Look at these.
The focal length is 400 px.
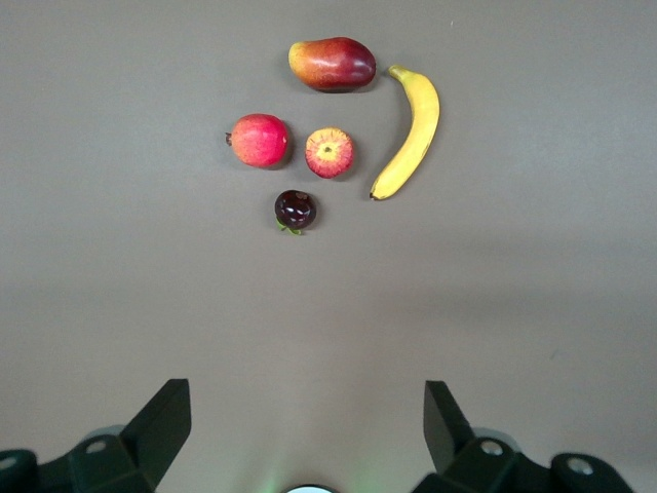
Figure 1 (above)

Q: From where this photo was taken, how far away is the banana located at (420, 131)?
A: 553 millimetres.
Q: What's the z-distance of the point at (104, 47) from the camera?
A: 600 millimetres.
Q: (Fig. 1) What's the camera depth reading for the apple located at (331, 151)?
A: 541 millimetres.
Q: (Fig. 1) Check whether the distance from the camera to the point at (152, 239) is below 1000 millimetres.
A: Yes.
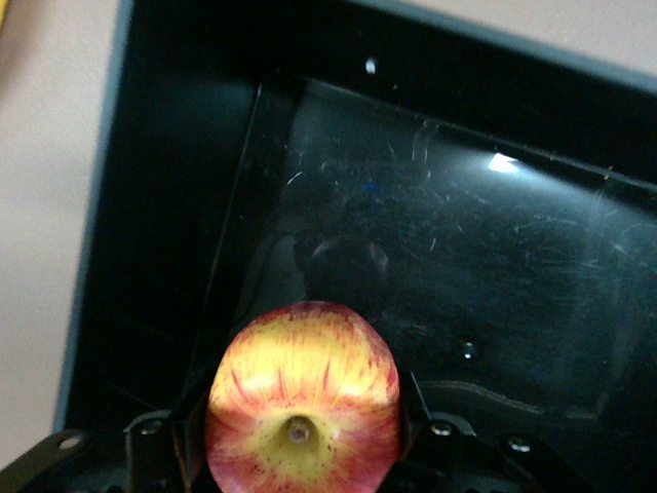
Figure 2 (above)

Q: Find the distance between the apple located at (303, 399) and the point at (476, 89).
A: 118 millimetres.
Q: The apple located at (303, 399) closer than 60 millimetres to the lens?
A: No.
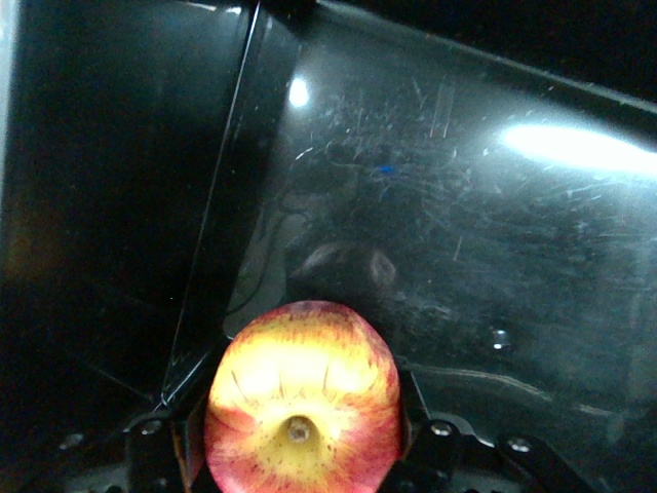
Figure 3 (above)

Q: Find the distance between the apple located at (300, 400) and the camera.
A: 117 millimetres.
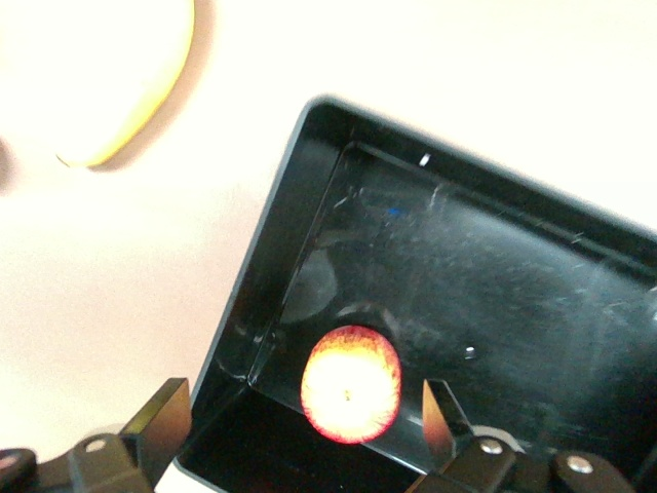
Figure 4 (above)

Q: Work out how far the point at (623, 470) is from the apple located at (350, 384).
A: 222 millimetres.
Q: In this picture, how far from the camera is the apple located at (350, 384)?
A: 257 millimetres.
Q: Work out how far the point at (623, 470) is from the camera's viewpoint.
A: 294 millimetres.
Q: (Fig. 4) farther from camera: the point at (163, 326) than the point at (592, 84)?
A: Yes.
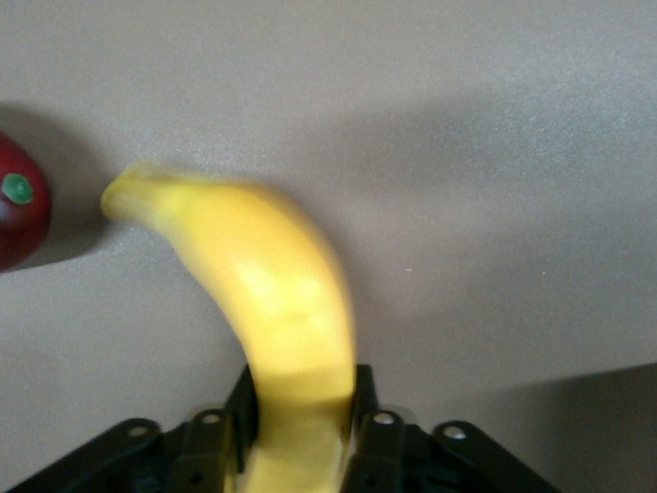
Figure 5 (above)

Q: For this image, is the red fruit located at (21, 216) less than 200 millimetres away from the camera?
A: Yes.
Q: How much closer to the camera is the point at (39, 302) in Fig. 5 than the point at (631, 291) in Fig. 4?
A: 110 millimetres.
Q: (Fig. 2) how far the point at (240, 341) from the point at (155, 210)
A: 64 millimetres.
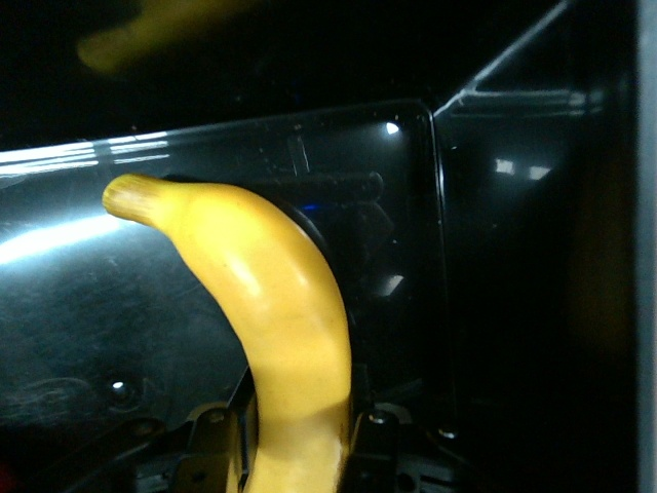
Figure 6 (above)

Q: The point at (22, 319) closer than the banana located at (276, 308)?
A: No.
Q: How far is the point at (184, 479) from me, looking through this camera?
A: 85 millimetres.
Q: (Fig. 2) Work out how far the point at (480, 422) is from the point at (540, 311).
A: 73 millimetres.
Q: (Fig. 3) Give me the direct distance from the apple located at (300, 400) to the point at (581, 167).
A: 141 millimetres.
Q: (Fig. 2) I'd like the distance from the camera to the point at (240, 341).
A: 130 millimetres.
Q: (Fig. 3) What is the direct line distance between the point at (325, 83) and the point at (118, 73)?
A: 84 millimetres.
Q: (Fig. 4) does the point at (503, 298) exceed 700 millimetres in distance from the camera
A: No.
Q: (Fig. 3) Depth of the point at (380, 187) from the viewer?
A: 175 millimetres.
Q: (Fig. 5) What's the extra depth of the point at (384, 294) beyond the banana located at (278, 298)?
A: 37 millimetres.
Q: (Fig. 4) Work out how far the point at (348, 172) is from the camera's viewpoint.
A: 301 millimetres.
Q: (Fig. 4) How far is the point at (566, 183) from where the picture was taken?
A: 276 millimetres.
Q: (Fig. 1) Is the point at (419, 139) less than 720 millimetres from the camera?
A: Yes.
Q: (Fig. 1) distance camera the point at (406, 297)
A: 634 millimetres.
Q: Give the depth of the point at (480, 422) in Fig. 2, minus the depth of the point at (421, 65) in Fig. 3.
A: 66 millimetres.
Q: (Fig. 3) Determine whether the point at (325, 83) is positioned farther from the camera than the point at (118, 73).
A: Yes.
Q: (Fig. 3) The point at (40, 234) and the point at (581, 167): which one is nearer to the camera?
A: The point at (40, 234).
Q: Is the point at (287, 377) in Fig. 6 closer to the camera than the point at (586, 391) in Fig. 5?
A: Yes.
